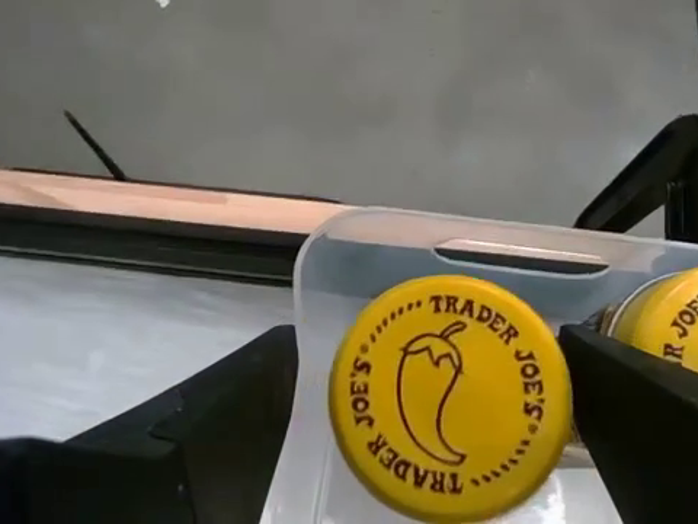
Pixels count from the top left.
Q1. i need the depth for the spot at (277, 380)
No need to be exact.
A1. 9 centimetres

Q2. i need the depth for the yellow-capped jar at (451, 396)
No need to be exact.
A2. 9 centimetres

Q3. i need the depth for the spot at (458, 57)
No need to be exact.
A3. 133 centimetres

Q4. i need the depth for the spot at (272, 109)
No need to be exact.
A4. 130 centimetres

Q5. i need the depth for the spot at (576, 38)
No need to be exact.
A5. 133 centimetres

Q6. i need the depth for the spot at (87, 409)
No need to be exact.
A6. 21 centimetres

